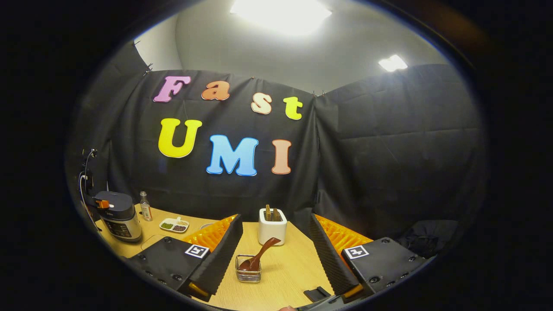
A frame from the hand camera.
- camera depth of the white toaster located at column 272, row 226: 533 mm
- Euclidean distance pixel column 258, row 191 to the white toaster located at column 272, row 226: 498 mm
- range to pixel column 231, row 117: 1017 mm
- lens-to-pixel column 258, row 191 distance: 1012 mm
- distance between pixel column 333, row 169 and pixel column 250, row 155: 653 mm
